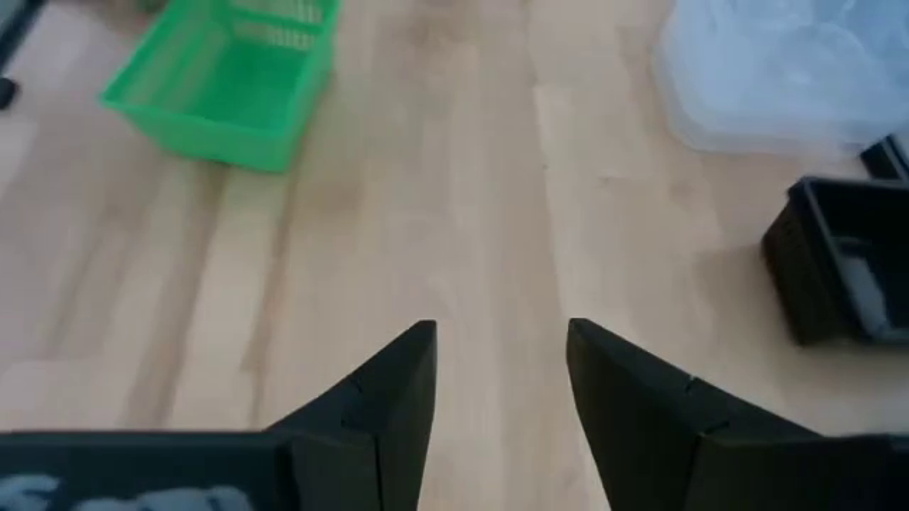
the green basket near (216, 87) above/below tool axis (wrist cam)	up: 2.2 inches
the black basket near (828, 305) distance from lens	11.0 inches
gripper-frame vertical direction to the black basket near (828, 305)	down
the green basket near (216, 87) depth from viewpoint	14.3 inches
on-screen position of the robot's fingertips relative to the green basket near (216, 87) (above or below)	below
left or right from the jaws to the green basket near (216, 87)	left
